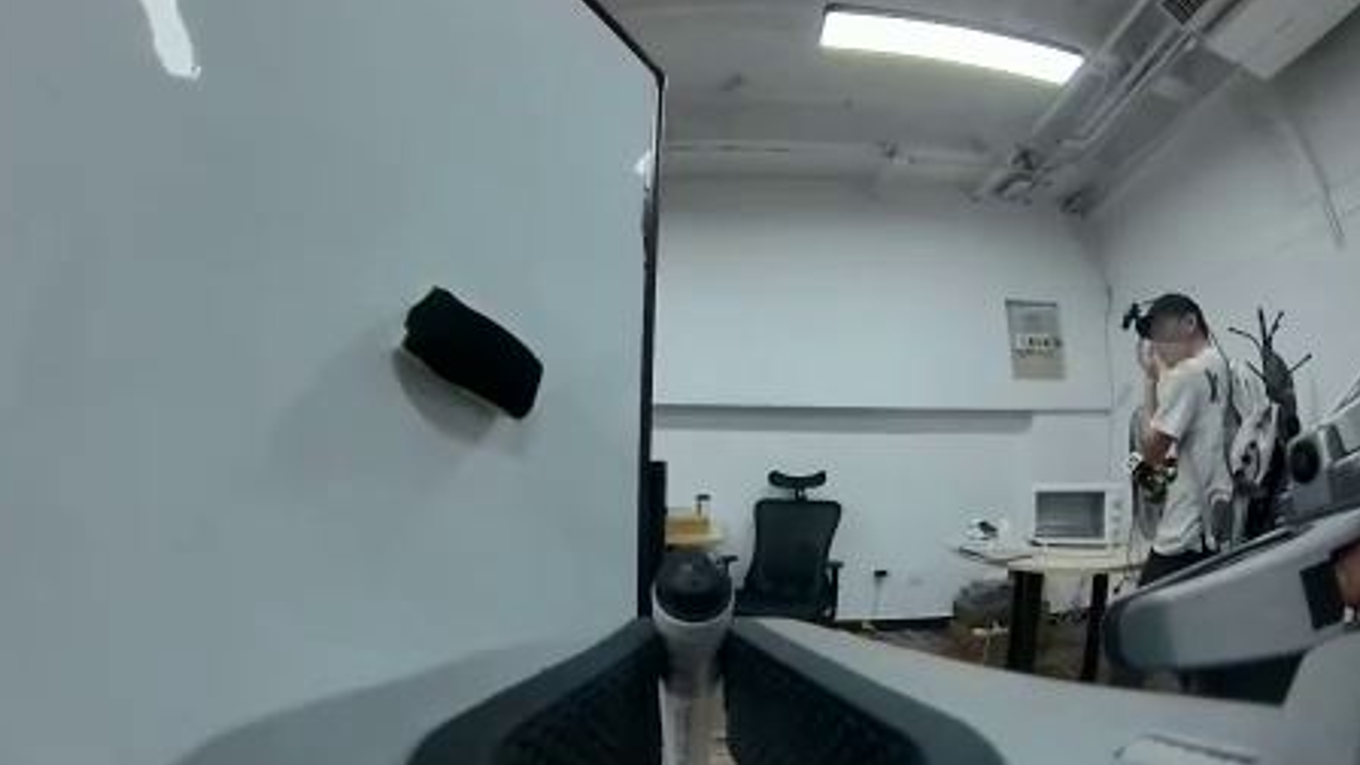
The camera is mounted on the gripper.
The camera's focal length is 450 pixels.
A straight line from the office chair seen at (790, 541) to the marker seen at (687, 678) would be 265.9 centimetres long.
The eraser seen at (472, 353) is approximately 5.6 centimetres in width.
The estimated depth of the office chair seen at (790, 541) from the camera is 257.8 centimetres.
